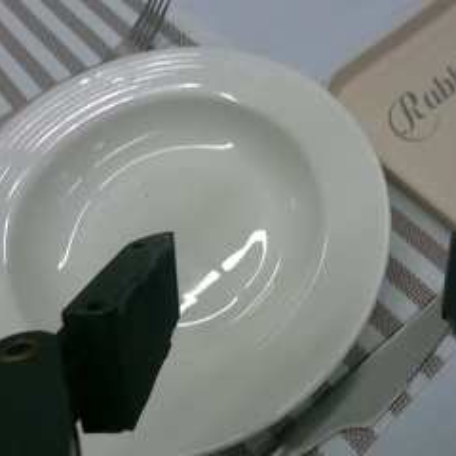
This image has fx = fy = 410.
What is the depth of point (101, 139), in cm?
23.2
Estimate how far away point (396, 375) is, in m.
0.189
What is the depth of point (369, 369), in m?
0.190
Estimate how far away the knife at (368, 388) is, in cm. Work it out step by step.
Physical span ≈ 2.1 cm
Edges: (354, 371), (386, 408)
Apparent span = √((386 - 354)² + (408 - 371)²) = 49 px
Depth = focal length × physical span / apparent span = 410 × 2.1 / 49 = 17.6 cm
